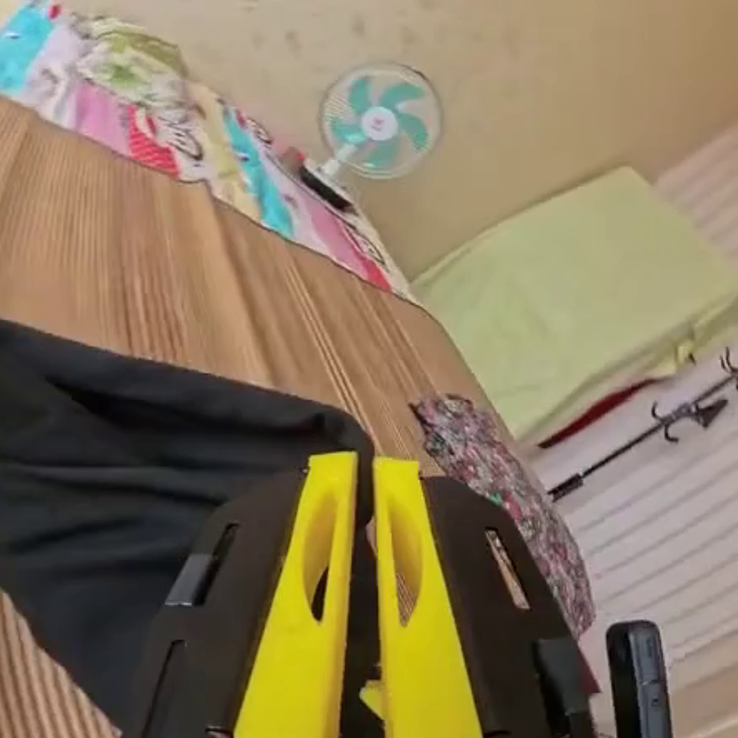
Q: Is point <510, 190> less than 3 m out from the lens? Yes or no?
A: Yes.
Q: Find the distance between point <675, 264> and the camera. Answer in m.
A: 1.79
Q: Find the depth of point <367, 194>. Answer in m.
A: 1.81
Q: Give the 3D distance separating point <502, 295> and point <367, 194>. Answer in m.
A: 0.74
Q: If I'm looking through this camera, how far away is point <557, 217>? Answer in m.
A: 2.09
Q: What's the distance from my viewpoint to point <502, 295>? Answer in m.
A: 2.08
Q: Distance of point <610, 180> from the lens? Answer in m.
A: 2.08
